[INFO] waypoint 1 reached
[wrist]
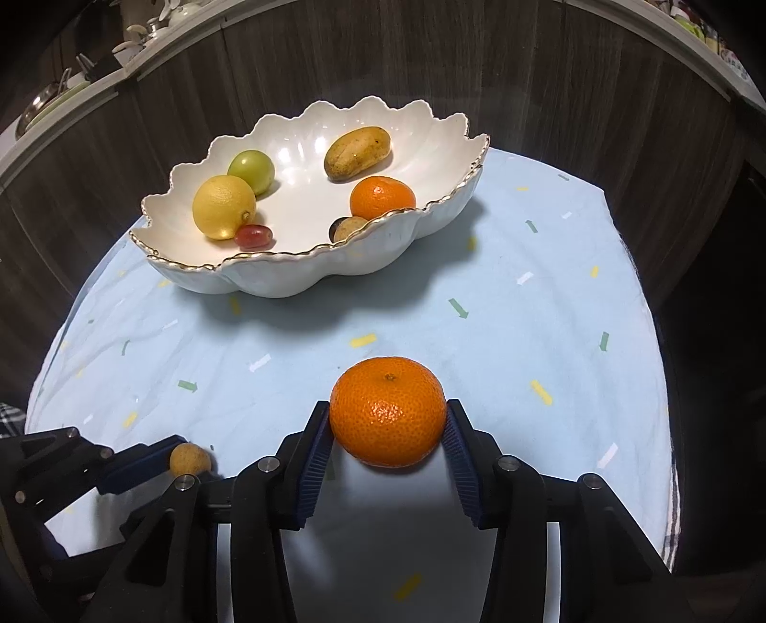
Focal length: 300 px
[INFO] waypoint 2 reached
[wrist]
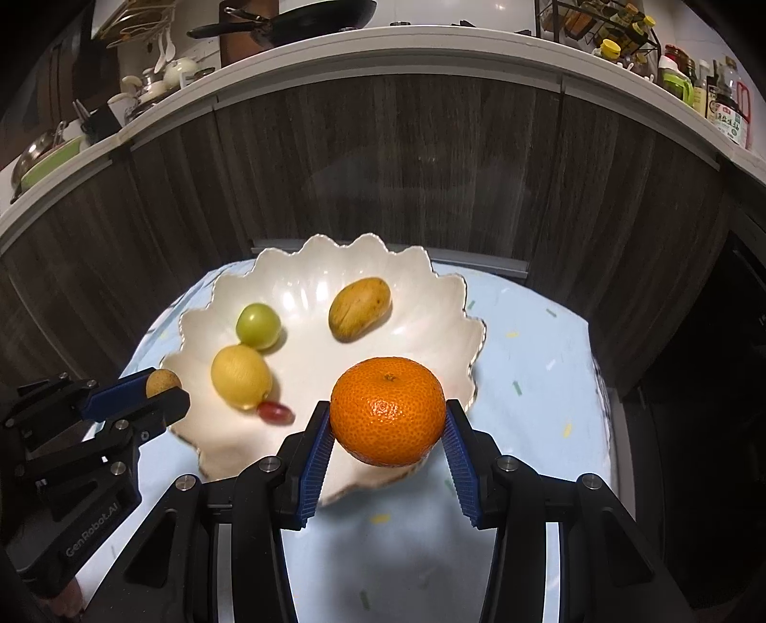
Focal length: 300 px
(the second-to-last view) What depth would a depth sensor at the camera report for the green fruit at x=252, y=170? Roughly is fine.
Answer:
about 22 centimetres
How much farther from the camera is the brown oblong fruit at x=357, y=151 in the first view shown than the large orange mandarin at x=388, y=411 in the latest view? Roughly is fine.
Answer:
14 centimetres
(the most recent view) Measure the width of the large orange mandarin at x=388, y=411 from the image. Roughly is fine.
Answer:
about 4 centimetres
